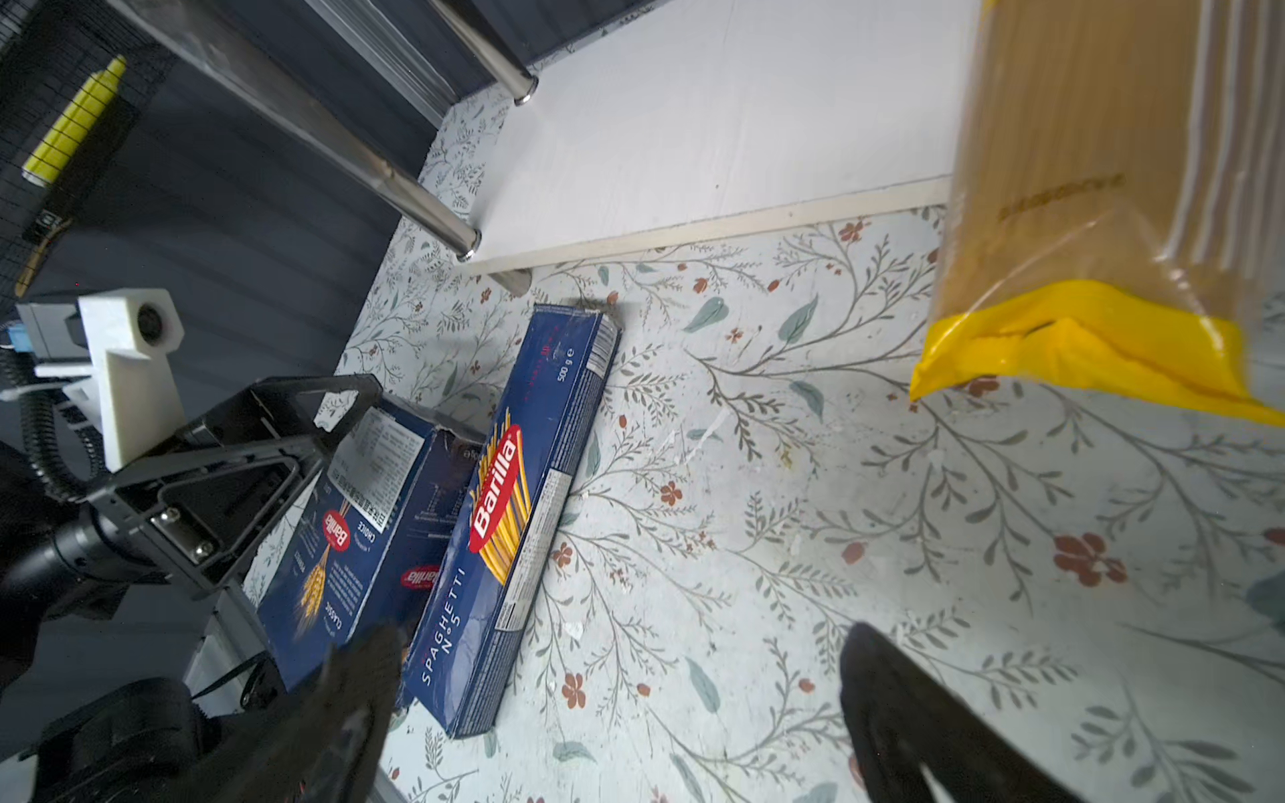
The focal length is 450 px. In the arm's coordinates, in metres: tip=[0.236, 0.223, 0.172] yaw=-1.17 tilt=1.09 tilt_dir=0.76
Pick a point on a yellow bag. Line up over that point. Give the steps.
Yellow bag: at (1113, 249)
Going straight down, the gripper lands at: (803, 652)
Error right in the picture ≈ 0.122 m
Error up in the picture ≈ 0.084 m
Picture right, in the arm's axes = (cos(yaw), sin(yaw)) = (cos(-1.17), sin(-1.17)) = (0.390, -0.921)
Picture up, in the arm's axes = (-sin(yaw), cos(yaw)) = (0.921, 0.390)
Move = error right × picture right + error up × picture up = 0.122 × (0.390, -0.921) + 0.084 × (0.921, 0.390) = (0.125, -0.080) m
New position = tip + move = (0.236, 0.223) + (0.125, -0.080) = (0.361, 0.143) m
Length of the move = √(0.125² + (-0.080)²) = 0.148 m
Already lined up (within 0.02 m)? 0.148 ≥ 0.02, so no
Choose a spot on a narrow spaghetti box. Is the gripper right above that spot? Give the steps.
Narrow spaghetti box: at (466, 642)
Going straight down, the gripper lands at: (803, 652)
Error right in the picture ≈ -0.191 m
Error up in the picture ≈ 0.007 m
Picture right, in the arm's axes = (cos(yaw), sin(yaw)) = (cos(-1.17), sin(-1.17)) = (0.390, -0.921)
Picture up, in the arm's axes = (-sin(yaw), cos(yaw)) = (0.921, 0.390)
Move = error right × picture right + error up × picture up = -0.191 × (0.390, -0.921) + 0.007 × (0.921, 0.390) = (-0.068, 0.179) m
New position = tip + move = (0.236, 0.223) + (-0.068, 0.179) = (0.168, 0.402) m
Length of the move = √((-0.068)² + 0.179²) = 0.191 m
Lined up (within 0.02 m)? 0.191 ≥ 0.02, so no
